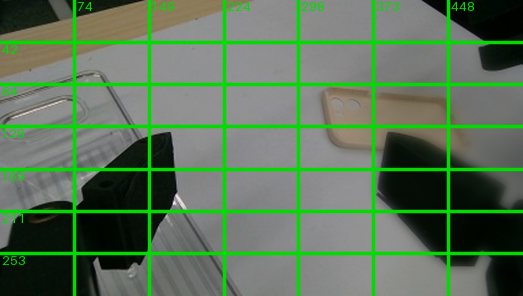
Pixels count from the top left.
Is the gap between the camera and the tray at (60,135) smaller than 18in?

yes

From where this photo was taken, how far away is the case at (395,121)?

approx. 12.5in

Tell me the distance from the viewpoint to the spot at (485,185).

approx. 2.6in

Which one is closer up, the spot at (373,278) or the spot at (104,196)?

the spot at (104,196)

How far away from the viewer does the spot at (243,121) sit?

approx. 11.2in

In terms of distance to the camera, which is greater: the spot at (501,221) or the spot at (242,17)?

the spot at (242,17)

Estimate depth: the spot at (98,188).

approx. 2.5in

